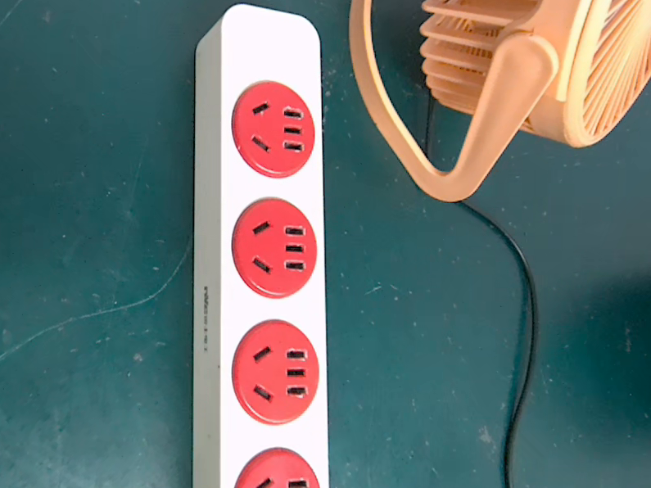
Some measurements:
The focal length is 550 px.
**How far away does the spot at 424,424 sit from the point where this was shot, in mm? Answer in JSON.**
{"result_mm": 280}

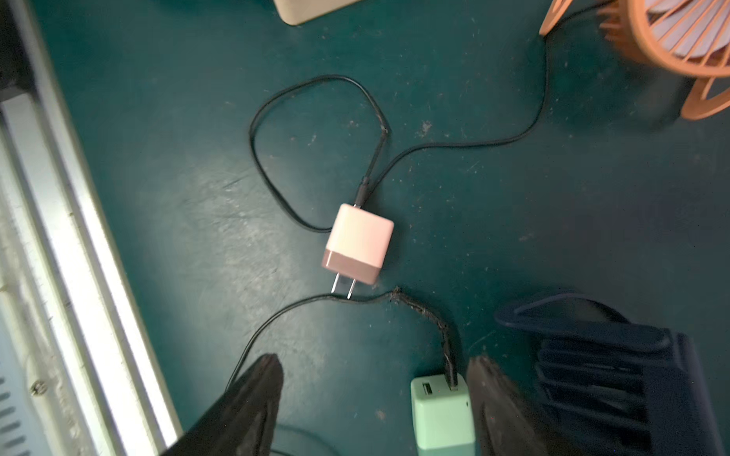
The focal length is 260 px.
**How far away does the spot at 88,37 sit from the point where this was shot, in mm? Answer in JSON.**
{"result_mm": 215}

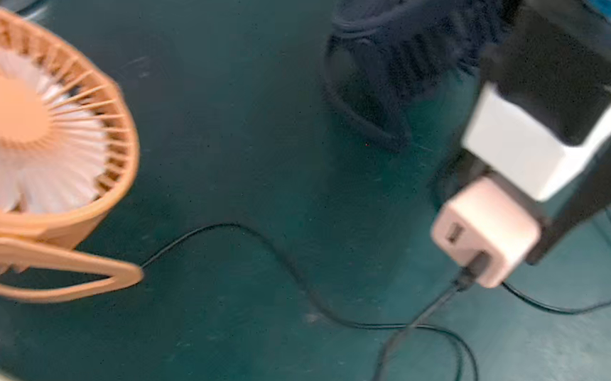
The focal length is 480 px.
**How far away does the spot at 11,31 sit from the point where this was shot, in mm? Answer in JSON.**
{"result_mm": 318}

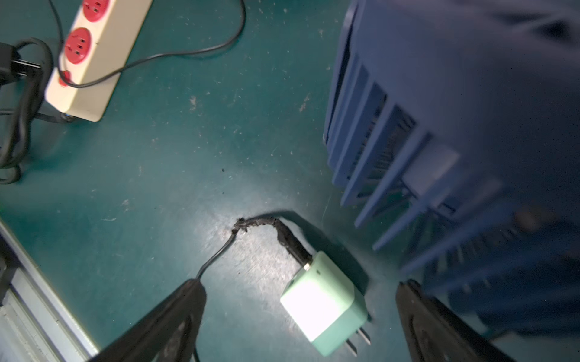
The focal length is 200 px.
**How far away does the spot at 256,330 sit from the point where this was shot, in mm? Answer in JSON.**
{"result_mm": 173}

